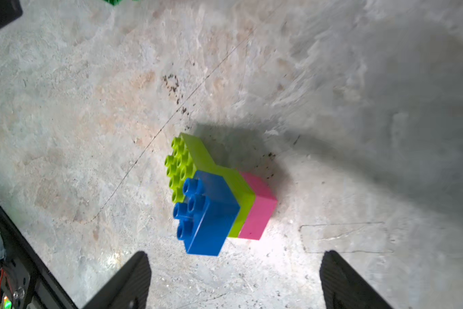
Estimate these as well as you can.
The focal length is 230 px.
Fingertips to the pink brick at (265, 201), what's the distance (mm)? 62 millimeters, roughly.
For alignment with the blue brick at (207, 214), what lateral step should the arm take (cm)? Roughly 1.3 centimeters to the left for the blue brick at (207, 214).
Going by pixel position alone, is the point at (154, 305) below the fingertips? Yes.
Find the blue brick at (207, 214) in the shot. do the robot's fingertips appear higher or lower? In the shot, the robot's fingertips appear lower than the blue brick at (207, 214).
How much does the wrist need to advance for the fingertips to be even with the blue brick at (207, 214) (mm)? Around 27 millimeters to go.
